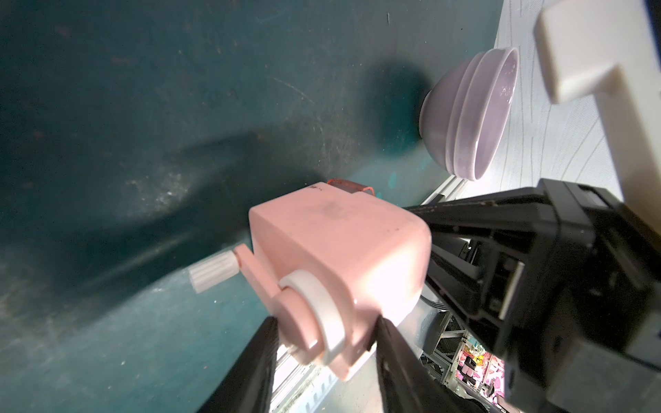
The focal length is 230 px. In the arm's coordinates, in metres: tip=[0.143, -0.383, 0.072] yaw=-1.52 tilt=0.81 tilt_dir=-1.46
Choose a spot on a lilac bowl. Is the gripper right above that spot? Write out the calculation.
Lilac bowl: pixel (468, 114)
Spot straight below the gripper: (327, 332)
Offset right in the image ≈ 0.189 m
Offset up in the image ≈ 0.067 m
Image right, in the arm's axes = (cos(yaw), sin(yaw)) = (cos(-1.52), sin(-1.52)) = (0.051, -0.999)
Image up, in the arm's axes = (-sin(yaw), cos(yaw)) = (0.999, 0.051)
Move = offset right · image right + offset up · image up = 0.189 · (0.051, -0.999) + 0.067 · (0.999, 0.051) = (0.077, -0.185) m
Goal = tip + move = (0.143, -0.383) + (0.077, -0.185) = (0.220, -0.568) m
Distance to move = √(0.077² + (-0.185)²) = 0.200 m
Lined up (within 0.02 m)? 0.200 ≥ 0.02, so no
